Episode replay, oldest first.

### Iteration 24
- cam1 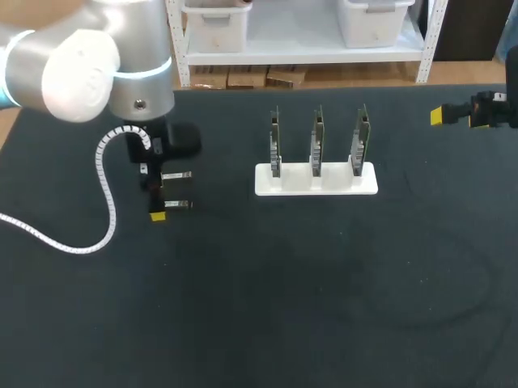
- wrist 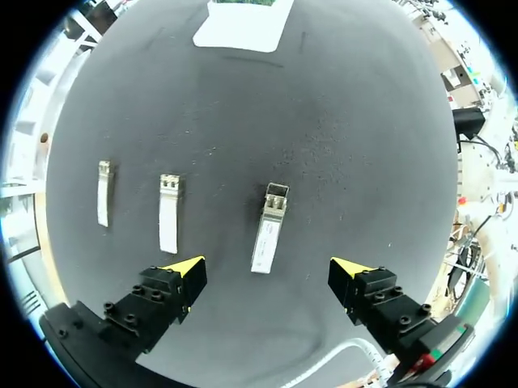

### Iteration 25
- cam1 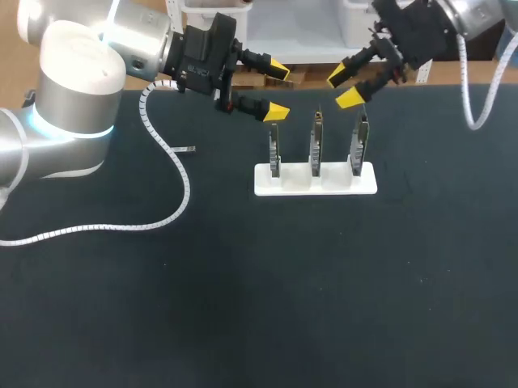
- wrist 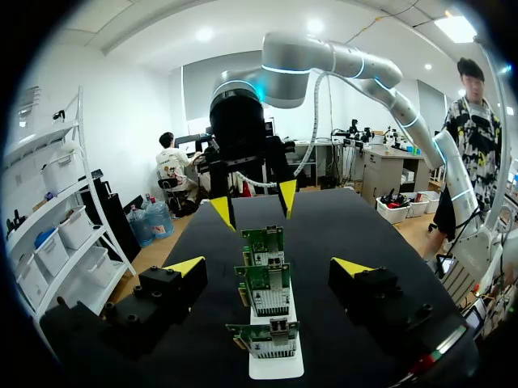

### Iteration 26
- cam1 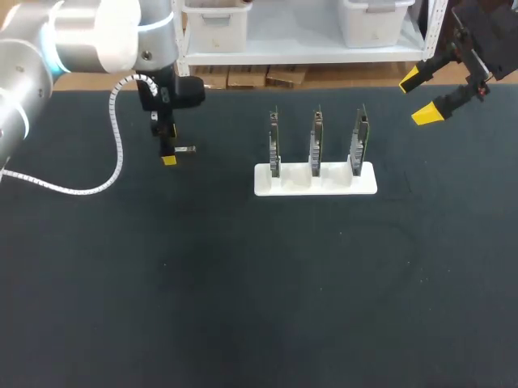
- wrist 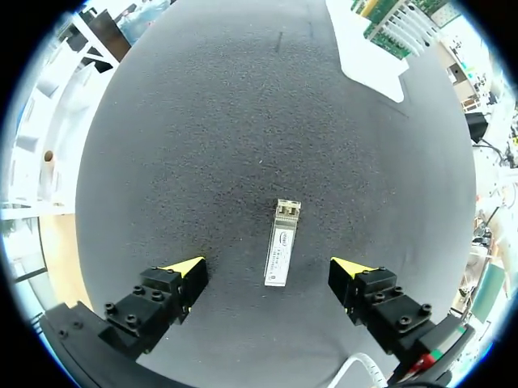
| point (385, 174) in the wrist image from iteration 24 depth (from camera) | 0.129 m |
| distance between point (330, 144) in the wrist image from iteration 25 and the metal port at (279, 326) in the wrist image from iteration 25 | 2.740 m |
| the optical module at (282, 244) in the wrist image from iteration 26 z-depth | 0.100 m |
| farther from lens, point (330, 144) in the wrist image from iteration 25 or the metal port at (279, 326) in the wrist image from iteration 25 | point (330, 144) in the wrist image from iteration 25 |
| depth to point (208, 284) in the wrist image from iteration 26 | 0.101 m |
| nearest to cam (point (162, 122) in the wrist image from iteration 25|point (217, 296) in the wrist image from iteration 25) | point (217, 296) in the wrist image from iteration 25 |
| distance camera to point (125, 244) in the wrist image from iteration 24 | 0.106 m |
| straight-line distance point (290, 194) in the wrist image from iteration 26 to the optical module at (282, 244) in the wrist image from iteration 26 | 0.032 m |
